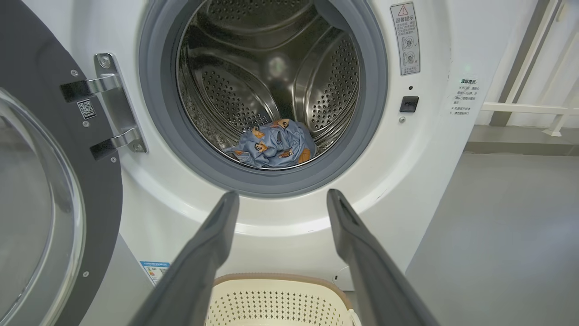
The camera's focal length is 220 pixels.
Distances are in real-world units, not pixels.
A straight line from the point at (53,257) to the point at (168,133) would be 186 millimetres long.
A straight line from the point at (163,65) to the point at (309,231) would be 341 millimetres long.
A straight line from the point at (375,218) to the point at (342,146) would be 143 millimetres long.
In this image, the depth of the point at (375,218) is roughly 379 millimetres.
Between the point at (342,146) and the point at (163,65), the greater distance from the camera belongs to the point at (342,146).
The estimated depth of the point at (53,257) from the camera is 196 millimetres.
Comparing the point at (168,133) with the point at (309,231), the object at greater depth is the point at (309,231).
